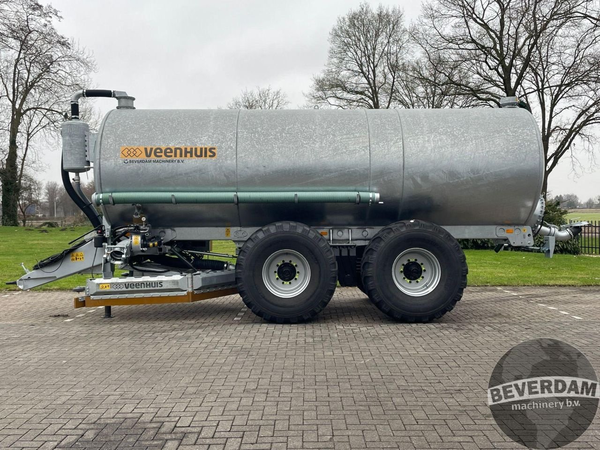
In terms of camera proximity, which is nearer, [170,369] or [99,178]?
[170,369]

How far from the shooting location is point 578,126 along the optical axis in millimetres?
22000

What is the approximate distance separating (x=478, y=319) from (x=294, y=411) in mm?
4623

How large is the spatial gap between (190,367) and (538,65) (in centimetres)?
2189

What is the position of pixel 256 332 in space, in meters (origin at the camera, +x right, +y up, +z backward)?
(-0.59, -1.45, -7.07)

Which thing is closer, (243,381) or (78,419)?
(78,419)

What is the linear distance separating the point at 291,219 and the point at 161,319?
255 cm

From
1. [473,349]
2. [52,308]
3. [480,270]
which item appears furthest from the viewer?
[480,270]

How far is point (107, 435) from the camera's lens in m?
3.79

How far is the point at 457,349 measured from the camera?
20.2 ft

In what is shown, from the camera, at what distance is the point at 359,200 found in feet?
25.0

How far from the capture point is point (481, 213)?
8.00 m

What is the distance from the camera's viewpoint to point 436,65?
950 inches

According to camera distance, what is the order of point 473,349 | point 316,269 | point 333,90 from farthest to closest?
point 333,90 > point 316,269 > point 473,349

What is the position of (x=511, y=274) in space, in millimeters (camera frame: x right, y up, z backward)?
(5367, -1254, -13281)

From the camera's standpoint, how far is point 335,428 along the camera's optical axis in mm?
3916

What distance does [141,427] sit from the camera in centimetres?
393

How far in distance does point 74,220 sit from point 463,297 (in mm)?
40959

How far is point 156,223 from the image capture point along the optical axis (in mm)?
8062

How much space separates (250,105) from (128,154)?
3540cm

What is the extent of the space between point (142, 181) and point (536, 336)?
582 cm

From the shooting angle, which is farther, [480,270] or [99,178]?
[480,270]

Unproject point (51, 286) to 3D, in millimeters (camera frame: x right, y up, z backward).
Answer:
(-5613, -1381, -11820)
